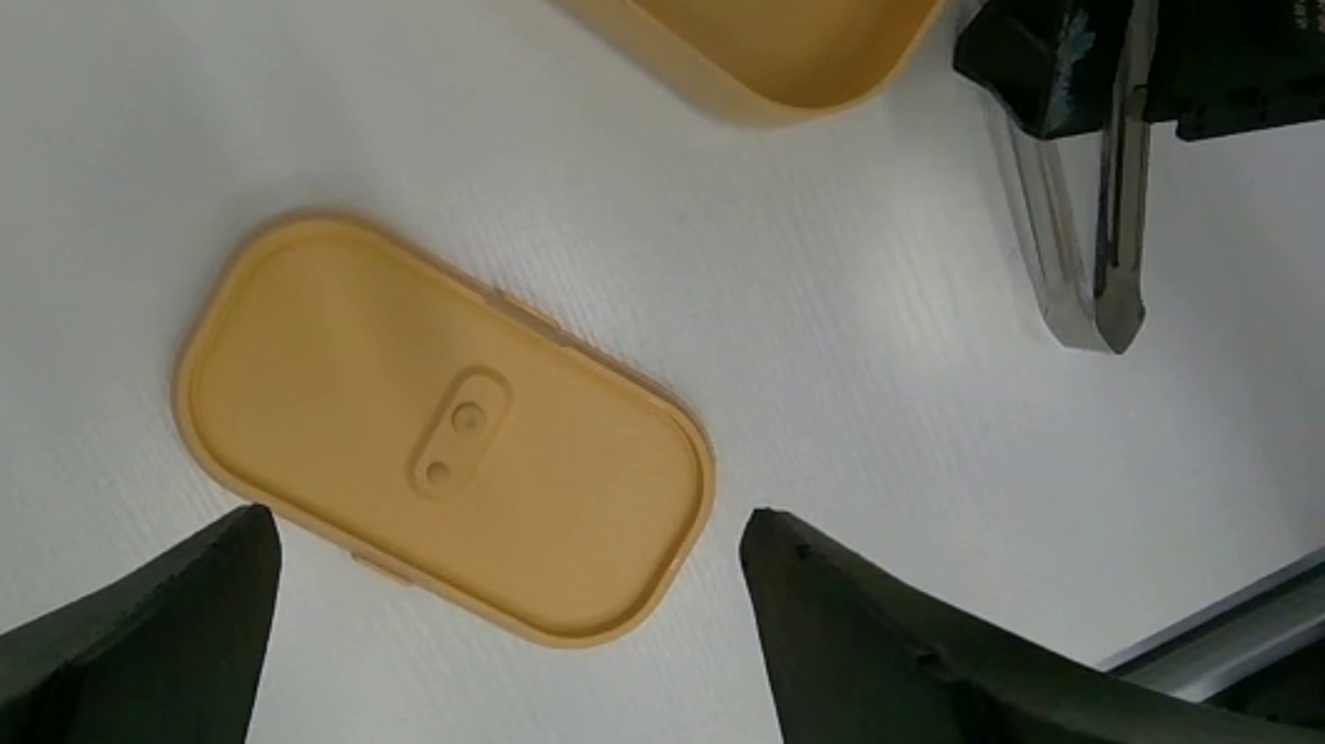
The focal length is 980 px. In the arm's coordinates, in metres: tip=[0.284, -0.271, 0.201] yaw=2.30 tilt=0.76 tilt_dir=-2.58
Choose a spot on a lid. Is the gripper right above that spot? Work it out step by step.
Lid: at (368, 390)
Going straight down, the gripper lands at: (437, 406)
Gap right in the picture ≈ -0.023 m
Gap up in the picture ≈ 0.004 m
Picture right, in the arm's axes = (cos(yaw), sin(yaw)) = (cos(2.30), sin(2.30)) = (-0.666, 0.746)
Picture up, in the arm's axes = (-sin(yaw), cos(yaw)) = (-0.746, -0.666)
Move = gap right × picture right + gap up × picture up = -0.023 × (-0.666, 0.746) + 0.004 × (-0.746, -0.666) = (0.012, -0.020) m
New position = tip + move = (0.284, -0.271) + (0.012, -0.020) = (0.296, -0.291) m
Length of the move = √(0.012² + (-0.020)²) = 0.023 m
Lined up (within 0.02 m)? 0.023 ≥ 0.02, so no
